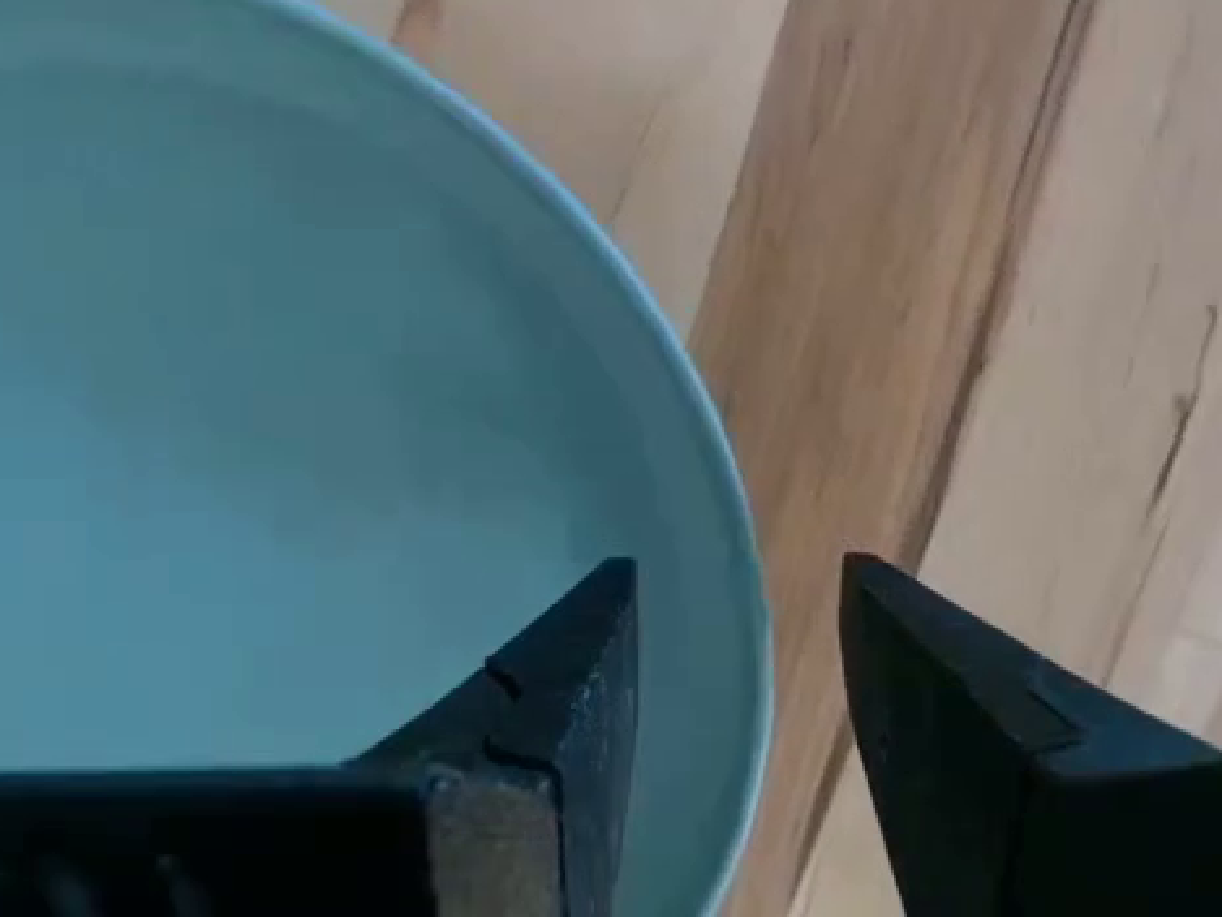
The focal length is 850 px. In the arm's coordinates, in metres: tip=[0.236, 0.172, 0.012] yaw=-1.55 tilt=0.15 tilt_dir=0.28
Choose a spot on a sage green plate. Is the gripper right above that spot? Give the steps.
Sage green plate: at (264, 405)
Where the gripper would land: (738, 553)
Gap right in the image ≈ -0.071 m
Gap up in the image ≈ 0.020 m
Image right, in the arm's axes = (cos(yaw), sin(yaw)) = (cos(-1.55), sin(-1.55)) = (0.021, -1.000)
Image up, in the arm's axes = (-sin(yaw), cos(yaw)) = (1.000, 0.021)
Move = gap right × image right + gap up × image up = -0.071 × (0.021, -1.000) + 0.020 × (1.000, 0.021) = (0.019, 0.071) m
New position = tip + move = (0.236, 0.172) + (0.019, 0.071) = (0.255, 0.243) m
Distance to move = √(0.019² + 0.071²) = 0.073 m
Lined up (within 0.02 m)? 0.073 ≥ 0.02, so no
